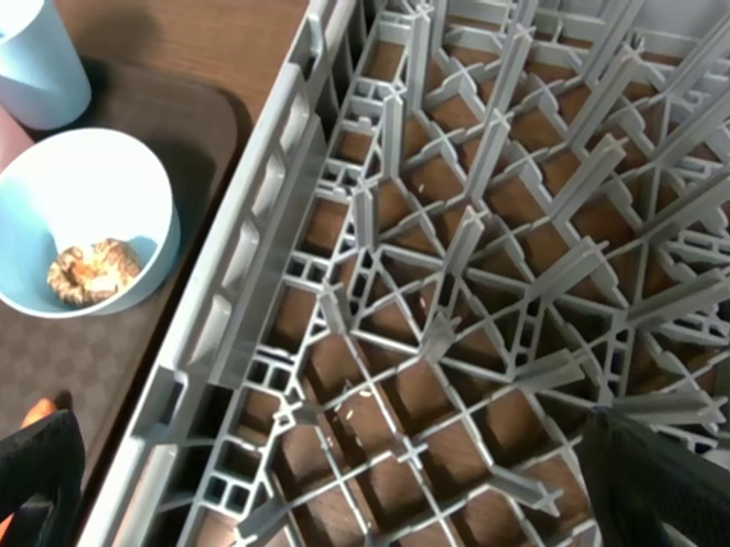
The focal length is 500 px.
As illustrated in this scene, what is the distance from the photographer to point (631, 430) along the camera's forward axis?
0.081 metres

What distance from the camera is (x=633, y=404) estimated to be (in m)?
0.259

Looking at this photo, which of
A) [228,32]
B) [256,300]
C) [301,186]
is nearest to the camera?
[256,300]

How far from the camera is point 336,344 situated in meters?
0.295

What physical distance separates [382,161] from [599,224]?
140 mm

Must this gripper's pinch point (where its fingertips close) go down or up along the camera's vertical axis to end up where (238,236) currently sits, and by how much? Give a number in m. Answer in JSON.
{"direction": "up", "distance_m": 0.052}

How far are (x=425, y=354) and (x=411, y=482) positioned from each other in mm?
70

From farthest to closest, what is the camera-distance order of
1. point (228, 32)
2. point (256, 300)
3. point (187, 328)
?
point (228, 32) → point (256, 300) → point (187, 328)

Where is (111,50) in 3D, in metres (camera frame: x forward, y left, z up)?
(0.376, 0.201, 0.177)

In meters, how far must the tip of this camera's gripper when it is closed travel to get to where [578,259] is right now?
0.172

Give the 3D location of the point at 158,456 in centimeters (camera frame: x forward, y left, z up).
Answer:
(21.9, 9.4, -8.4)

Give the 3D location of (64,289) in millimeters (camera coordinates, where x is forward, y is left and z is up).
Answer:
(290, 184, -10)

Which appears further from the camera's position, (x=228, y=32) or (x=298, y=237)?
(x=228, y=32)

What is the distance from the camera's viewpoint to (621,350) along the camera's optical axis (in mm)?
281

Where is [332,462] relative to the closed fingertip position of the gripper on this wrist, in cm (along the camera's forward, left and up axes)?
(17.7, 1.2, -7.0)

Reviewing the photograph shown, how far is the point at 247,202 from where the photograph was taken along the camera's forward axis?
0.228 meters

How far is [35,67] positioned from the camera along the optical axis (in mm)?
291

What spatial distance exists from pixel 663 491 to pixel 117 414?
11.38 inches

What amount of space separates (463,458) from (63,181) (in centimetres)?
29.9

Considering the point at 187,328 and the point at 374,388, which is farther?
the point at 374,388

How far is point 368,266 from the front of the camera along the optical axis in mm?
303

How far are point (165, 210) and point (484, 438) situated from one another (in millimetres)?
237

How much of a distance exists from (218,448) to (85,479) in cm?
7.9

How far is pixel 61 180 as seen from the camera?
0.306 m

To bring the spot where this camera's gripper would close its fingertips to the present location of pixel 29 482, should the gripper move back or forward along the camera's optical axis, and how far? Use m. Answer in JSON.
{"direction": "back", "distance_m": 0.020}

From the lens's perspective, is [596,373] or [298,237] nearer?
[596,373]

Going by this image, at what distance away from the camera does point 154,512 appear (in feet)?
0.721
